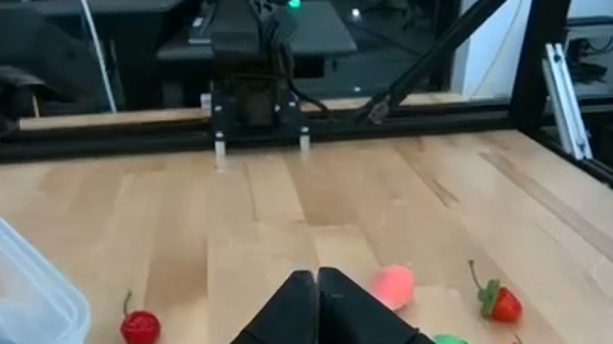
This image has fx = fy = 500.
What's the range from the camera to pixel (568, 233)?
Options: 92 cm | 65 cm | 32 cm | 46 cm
46 cm
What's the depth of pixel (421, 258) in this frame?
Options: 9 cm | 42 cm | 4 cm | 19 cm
42 cm
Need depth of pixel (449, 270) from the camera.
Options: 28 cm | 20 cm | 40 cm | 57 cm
40 cm
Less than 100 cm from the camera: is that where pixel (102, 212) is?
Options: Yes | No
Yes
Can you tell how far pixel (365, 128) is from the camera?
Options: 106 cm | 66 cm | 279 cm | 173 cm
66 cm
